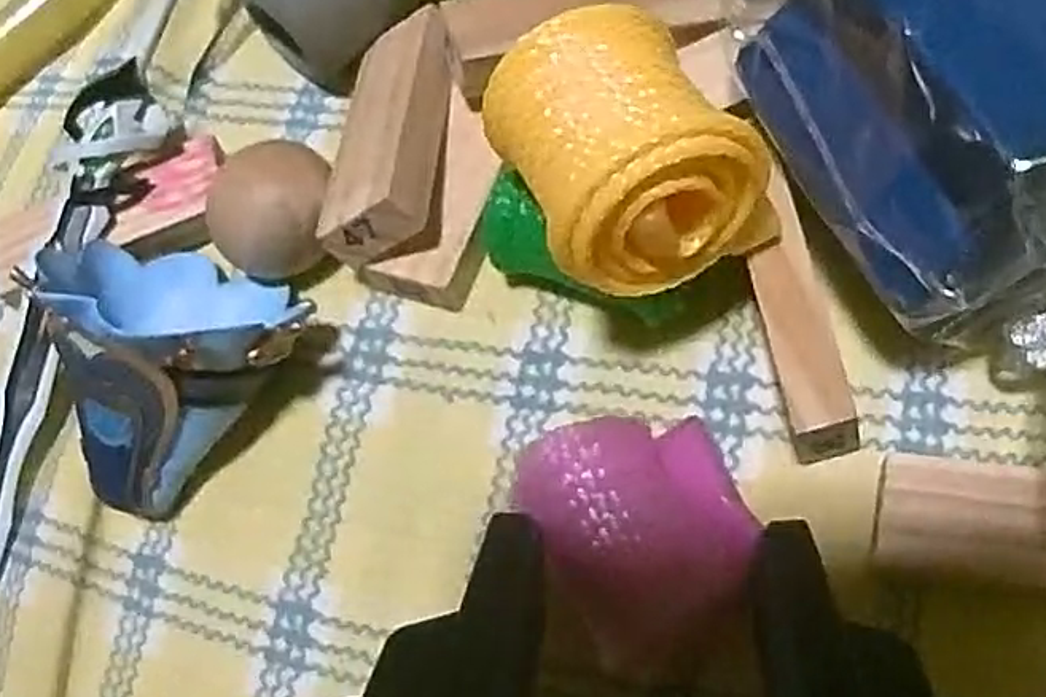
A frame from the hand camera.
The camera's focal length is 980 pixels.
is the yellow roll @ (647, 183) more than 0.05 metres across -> No
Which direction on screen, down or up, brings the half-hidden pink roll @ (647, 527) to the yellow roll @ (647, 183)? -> Up
